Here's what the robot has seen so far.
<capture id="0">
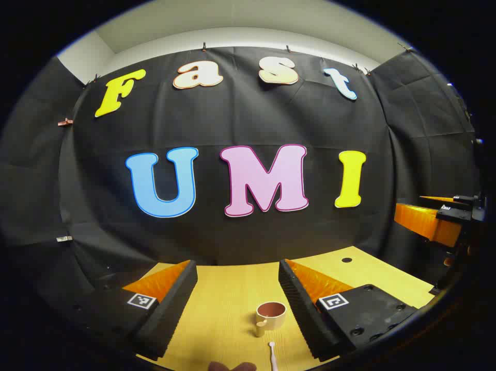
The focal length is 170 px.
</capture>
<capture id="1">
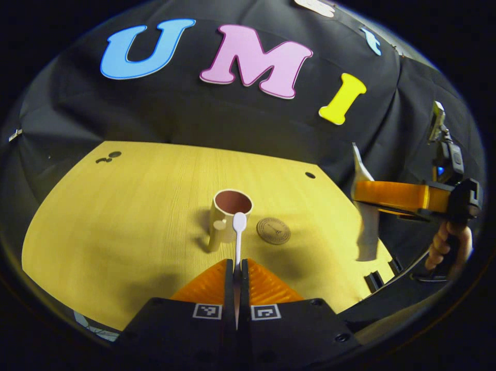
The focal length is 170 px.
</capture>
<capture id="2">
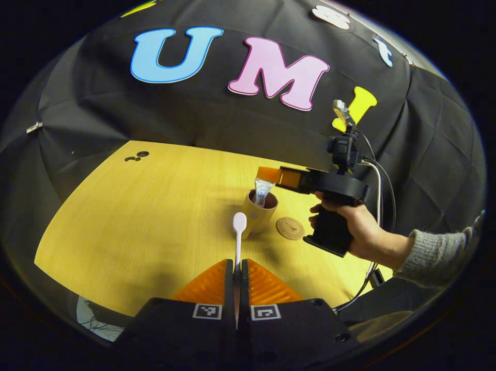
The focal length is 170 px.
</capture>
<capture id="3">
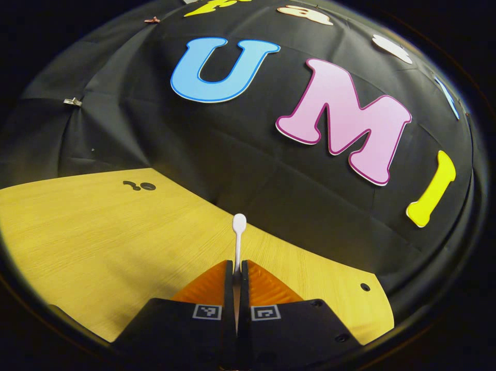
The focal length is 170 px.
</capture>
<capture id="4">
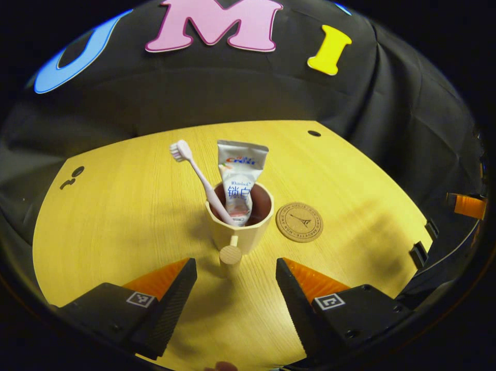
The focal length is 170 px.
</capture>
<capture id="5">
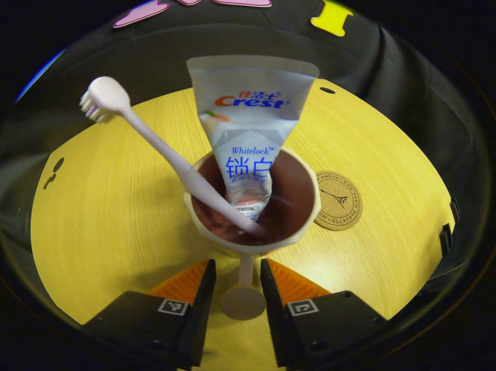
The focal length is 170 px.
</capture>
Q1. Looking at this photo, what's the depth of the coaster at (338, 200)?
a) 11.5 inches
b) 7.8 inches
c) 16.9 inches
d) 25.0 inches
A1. b

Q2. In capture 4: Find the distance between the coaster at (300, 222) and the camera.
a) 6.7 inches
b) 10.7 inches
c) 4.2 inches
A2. b

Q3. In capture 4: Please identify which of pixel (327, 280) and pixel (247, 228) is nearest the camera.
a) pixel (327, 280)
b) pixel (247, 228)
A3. a

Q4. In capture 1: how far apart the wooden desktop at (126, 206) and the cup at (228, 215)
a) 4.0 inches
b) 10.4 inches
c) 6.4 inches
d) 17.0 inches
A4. b

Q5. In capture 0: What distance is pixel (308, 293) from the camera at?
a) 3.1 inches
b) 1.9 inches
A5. a

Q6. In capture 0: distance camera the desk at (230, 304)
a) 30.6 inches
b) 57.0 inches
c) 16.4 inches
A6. c

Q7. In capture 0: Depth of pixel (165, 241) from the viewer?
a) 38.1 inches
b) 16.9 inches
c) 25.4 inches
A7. c

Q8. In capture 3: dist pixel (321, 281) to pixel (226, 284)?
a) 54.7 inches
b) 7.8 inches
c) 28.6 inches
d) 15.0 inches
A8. d

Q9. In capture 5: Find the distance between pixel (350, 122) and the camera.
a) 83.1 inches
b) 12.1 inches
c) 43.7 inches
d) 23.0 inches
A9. b

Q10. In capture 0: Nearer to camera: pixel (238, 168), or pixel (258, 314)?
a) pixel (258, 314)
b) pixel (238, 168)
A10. a

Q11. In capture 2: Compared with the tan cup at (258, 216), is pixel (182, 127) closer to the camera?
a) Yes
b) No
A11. b

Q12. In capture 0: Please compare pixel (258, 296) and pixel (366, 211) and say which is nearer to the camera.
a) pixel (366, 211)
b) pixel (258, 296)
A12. b

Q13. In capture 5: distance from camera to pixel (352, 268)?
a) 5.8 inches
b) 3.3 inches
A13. a

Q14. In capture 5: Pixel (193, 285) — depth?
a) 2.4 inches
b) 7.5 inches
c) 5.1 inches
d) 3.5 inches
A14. d

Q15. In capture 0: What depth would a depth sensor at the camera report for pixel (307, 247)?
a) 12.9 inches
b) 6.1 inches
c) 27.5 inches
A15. c

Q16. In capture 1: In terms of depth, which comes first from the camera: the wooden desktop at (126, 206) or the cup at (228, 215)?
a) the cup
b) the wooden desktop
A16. a

